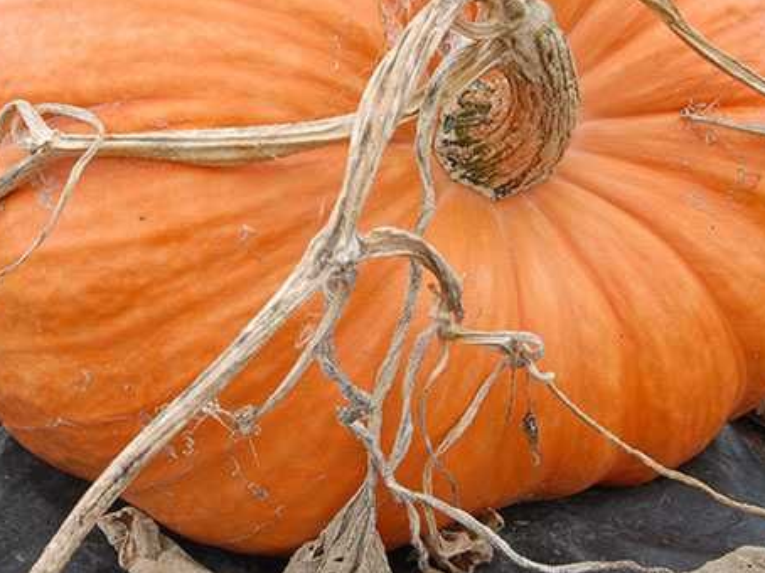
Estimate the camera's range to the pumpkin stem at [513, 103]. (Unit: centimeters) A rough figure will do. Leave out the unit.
147
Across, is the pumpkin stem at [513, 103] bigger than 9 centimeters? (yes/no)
yes
